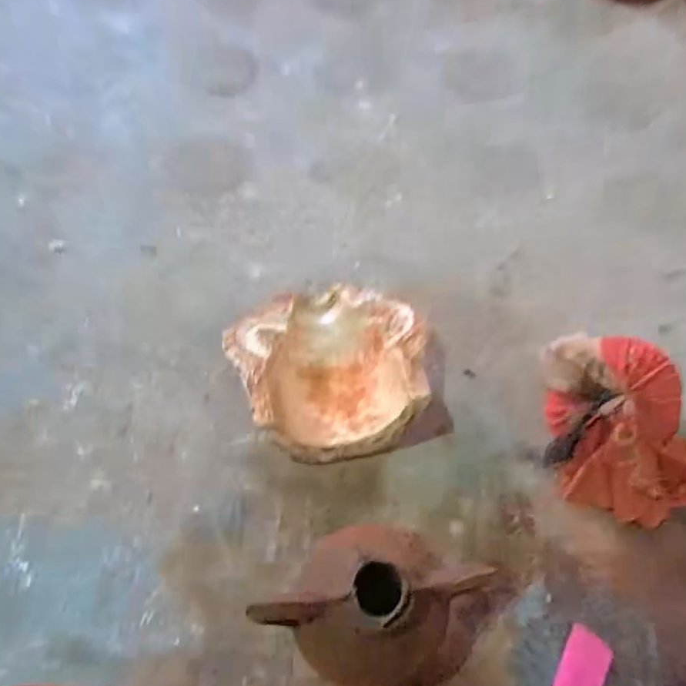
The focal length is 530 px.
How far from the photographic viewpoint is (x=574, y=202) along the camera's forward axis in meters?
0.900

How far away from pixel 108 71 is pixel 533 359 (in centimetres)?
90.3

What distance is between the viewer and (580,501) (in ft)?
2.054

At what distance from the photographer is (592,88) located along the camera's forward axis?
106.6cm

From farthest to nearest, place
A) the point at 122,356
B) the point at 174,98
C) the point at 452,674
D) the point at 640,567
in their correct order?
the point at 174,98, the point at 122,356, the point at 640,567, the point at 452,674

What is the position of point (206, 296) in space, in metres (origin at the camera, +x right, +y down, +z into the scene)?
(-0.194, -0.059, 0.781)

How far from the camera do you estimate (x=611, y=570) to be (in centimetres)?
57.8

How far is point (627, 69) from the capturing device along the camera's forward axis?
43.18 inches

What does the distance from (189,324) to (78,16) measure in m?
0.757

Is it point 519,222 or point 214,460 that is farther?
point 519,222

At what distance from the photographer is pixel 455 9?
1156 millimetres

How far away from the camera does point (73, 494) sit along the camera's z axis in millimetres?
625

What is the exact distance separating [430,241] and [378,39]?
49.8 centimetres

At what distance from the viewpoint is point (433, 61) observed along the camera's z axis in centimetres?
108.8

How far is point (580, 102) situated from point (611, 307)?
456mm

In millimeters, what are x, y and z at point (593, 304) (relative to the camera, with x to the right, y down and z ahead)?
(377, -51, 809)

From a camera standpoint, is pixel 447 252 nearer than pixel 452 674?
No

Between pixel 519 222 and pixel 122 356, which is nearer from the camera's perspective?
pixel 122 356

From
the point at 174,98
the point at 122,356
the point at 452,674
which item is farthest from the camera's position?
the point at 174,98

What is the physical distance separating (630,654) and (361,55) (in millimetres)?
1068

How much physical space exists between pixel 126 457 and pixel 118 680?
0.252 meters

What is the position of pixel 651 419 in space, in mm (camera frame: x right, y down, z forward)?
(364, 95, 616)

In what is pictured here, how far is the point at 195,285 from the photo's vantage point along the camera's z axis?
79.5 cm
